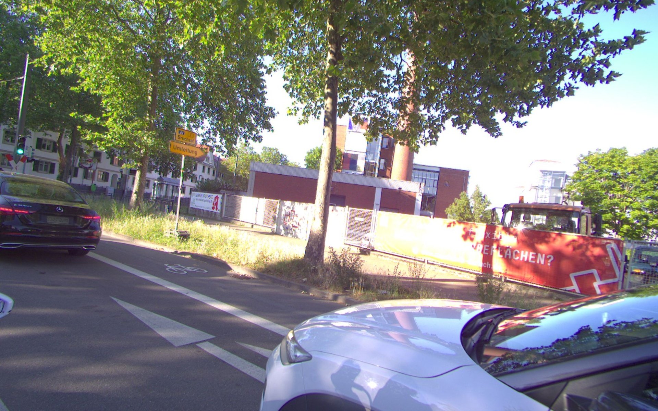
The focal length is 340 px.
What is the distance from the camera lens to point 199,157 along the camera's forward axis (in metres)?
11.2

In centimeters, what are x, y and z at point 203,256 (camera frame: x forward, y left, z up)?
(886, 333, -105)

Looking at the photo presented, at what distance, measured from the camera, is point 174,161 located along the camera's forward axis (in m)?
55.8

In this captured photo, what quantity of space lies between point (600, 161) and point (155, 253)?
29.1 metres

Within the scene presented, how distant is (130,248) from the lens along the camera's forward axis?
29.3 ft

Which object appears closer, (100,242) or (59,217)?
(59,217)

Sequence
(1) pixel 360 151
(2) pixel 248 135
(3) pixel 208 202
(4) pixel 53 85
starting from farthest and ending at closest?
1. (1) pixel 360 151
2. (4) pixel 53 85
3. (3) pixel 208 202
4. (2) pixel 248 135

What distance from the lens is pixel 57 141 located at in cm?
4008

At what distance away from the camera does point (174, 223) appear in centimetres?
1453

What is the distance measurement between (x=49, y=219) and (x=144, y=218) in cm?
979

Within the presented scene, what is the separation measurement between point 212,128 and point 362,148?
3596 cm

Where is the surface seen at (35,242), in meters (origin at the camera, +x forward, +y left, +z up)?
(5.51, 4.81, -0.43)

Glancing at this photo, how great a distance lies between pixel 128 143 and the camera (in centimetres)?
1437

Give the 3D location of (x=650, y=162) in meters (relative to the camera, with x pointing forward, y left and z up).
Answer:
(22.97, -21.74, 3.40)

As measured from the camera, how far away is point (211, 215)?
80.5 feet

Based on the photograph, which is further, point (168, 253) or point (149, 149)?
point (149, 149)

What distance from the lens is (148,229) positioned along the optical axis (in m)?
11.0

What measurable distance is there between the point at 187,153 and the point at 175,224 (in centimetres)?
383

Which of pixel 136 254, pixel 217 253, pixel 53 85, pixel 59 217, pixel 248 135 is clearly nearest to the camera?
pixel 59 217

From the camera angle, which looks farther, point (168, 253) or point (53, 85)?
point (53, 85)

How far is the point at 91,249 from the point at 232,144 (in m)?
13.3

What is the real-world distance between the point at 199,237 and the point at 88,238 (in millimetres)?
5698

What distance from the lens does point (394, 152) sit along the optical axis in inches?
2186
